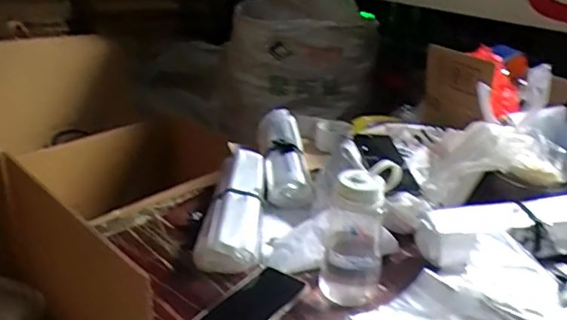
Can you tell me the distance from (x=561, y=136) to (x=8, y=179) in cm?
101.2

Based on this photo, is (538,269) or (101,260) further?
(101,260)

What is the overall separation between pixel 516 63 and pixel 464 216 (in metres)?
0.47

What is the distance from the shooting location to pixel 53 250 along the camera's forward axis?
0.95 metres

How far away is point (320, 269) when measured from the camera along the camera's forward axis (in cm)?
76.9

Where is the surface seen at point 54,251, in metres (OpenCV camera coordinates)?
(-0.405, 0.162, 0.950)

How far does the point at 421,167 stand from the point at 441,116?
0.944 ft

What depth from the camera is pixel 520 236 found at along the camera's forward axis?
2.583 feet

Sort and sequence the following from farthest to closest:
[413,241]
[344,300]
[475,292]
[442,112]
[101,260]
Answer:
[442,112] → [101,260] → [413,241] → [344,300] → [475,292]

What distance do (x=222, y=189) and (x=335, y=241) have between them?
0.24m

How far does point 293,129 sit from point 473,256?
52.6 centimetres

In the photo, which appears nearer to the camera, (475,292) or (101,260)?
(475,292)

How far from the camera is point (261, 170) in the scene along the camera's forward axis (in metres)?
1.01

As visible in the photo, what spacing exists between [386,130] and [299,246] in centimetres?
29.8

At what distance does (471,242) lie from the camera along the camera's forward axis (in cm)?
73.5

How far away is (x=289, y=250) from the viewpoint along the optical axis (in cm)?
80.3

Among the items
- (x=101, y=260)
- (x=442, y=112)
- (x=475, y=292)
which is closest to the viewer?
(x=475, y=292)

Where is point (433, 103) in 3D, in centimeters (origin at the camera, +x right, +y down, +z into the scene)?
(32.2, -12.3, 115.6)

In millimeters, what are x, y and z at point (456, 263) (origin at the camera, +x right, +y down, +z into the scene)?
(245, 146, 761)

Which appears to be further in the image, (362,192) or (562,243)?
(562,243)

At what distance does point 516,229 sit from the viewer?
788mm

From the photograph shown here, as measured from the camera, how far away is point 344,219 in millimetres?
784
